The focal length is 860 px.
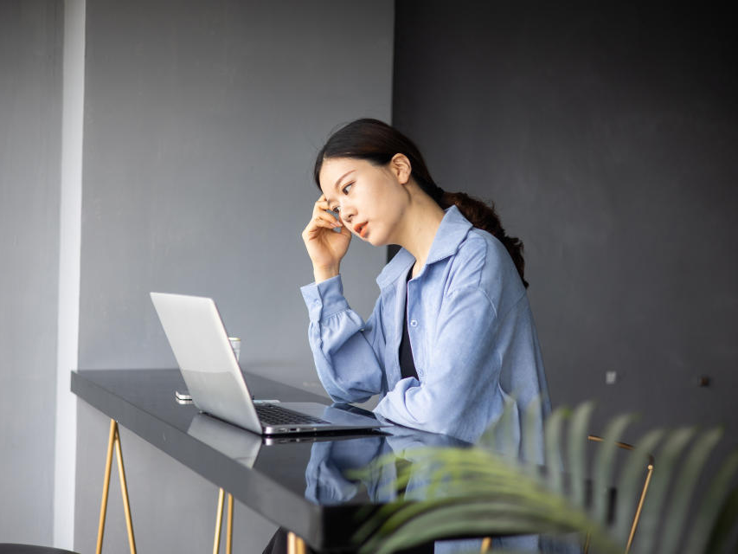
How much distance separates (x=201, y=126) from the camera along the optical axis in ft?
8.38

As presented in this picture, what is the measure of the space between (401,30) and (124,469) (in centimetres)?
186

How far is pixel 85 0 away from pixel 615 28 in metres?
2.28

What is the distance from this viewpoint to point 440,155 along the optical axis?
3.29 m

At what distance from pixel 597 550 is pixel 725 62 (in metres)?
3.74

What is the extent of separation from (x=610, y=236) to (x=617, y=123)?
49cm

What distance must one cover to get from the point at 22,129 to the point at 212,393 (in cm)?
146

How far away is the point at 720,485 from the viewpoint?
632 millimetres

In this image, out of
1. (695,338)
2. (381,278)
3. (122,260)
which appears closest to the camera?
(381,278)

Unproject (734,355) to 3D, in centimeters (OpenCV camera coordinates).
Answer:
(166, 36, 393)

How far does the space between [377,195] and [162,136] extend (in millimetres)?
923

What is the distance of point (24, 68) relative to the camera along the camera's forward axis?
260cm

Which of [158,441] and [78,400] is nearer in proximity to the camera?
[158,441]

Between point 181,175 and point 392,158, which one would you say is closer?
point 392,158

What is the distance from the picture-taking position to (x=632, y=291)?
3.74 m

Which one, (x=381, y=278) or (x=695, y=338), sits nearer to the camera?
(x=381, y=278)

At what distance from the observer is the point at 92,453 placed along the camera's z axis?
7.92ft

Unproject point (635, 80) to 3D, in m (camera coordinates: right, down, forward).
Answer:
(1.15, -0.85, 3.74)

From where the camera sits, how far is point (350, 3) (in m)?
2.74

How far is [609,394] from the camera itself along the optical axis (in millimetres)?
3680

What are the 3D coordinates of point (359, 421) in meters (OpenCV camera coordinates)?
(-0.02, 0.26, 1.58)

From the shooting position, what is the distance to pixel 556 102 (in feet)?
11.6

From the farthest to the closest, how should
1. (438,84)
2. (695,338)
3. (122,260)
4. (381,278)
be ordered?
(695,338), (438,84), (122,260), (381,278)
